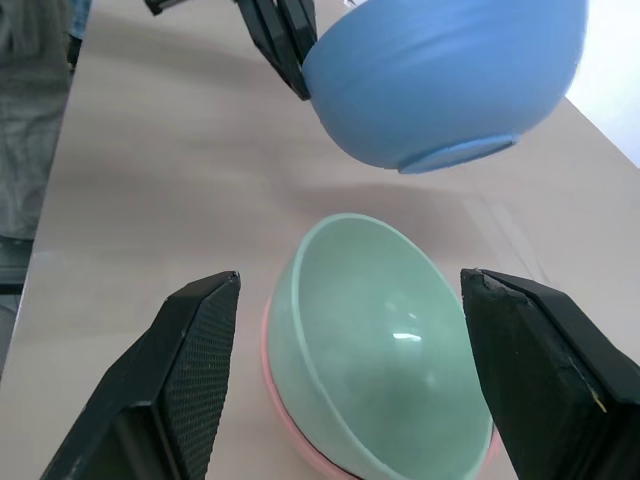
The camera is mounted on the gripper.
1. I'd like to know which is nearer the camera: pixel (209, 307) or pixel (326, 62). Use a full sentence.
Looking at pixel (209, 307) and pixel (326, 62), what sits nearer the lens is pixel (209, 307).
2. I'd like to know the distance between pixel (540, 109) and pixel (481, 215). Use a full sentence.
The segment joining pixel (540, 109) and pixel (481, 215) has a length of 21.7 cm.
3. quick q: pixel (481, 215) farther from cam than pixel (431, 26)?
yes
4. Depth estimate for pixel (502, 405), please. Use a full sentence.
From the lens, pixel (502, 405) is about 7.8 cm away.
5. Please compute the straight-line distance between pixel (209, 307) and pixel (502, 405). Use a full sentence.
The segment joining pixel (209, 307) and pixel (502, 405) has a length of 6.2 cm.
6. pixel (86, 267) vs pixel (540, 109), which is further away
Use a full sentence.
In terms of distance to the camera, between pixel (86, 267) and pixel (540, 109) the larger belongs to pixel (86, 267).
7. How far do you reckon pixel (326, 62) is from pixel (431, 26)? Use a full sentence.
distance from pixel (326, 62) to pixel (431, 26) is roughly 5.4 cm
